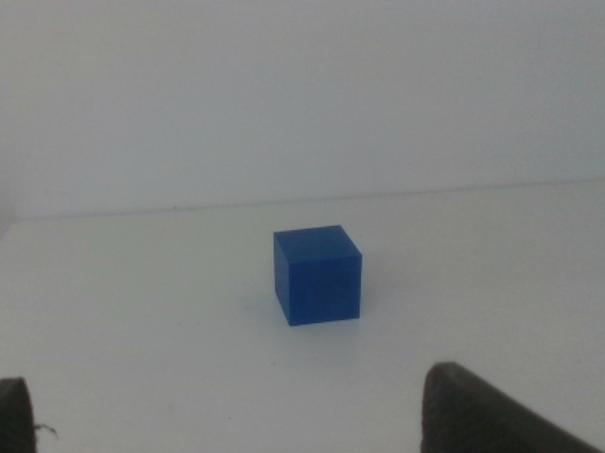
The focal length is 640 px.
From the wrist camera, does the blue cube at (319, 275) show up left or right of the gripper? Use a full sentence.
With respect to the fingers, the blue cube at (319, 275) is located on the right.
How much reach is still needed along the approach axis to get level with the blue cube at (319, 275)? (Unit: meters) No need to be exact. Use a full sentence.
The gripper's remaining advance to be level with the blue cube at (319, 275) is 0.29 m.
